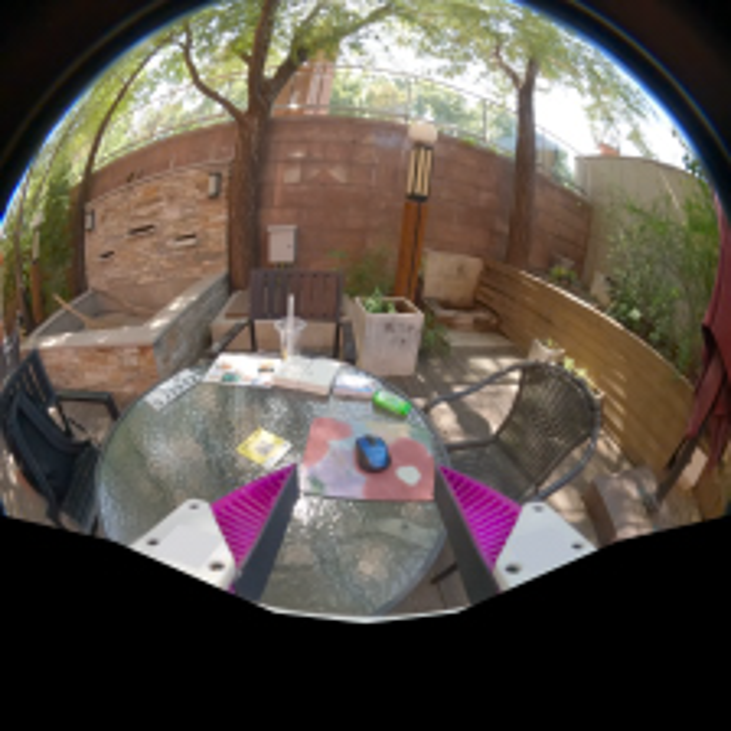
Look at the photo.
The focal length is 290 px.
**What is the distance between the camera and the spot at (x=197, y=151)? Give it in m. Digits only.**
2.25

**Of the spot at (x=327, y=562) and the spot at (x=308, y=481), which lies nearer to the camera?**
spot at (x=327, y=562)

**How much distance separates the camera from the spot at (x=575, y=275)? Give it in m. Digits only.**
2.68

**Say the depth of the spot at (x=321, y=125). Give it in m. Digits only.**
2.45

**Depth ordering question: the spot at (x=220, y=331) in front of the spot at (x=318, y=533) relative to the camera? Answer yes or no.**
no

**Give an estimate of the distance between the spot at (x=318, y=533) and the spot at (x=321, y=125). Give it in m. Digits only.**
3.76

